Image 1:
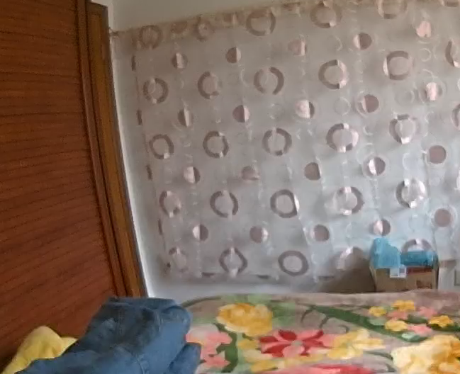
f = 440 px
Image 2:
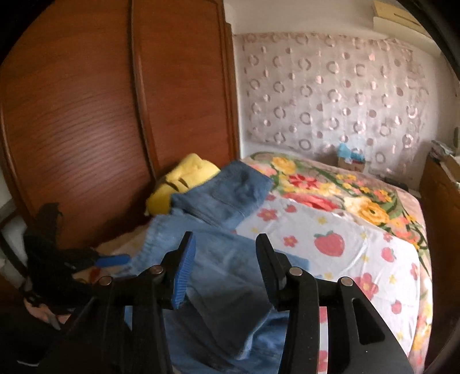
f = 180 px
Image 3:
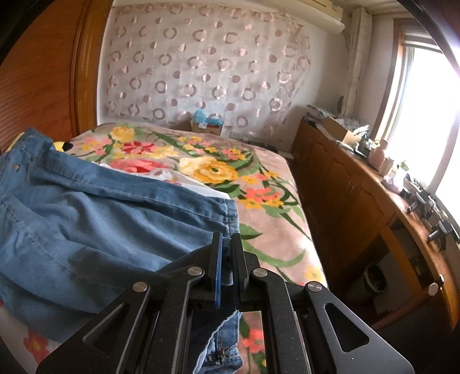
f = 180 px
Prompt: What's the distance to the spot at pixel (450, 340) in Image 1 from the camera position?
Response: 1.06 meters

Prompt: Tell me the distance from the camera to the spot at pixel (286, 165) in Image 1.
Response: 2.18 meters

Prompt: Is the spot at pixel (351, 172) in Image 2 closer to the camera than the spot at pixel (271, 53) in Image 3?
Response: yes

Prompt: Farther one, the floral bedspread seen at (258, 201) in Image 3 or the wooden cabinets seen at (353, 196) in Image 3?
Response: the wooden cabinets

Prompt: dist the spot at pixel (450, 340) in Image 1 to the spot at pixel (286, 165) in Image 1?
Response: 1.29 meters

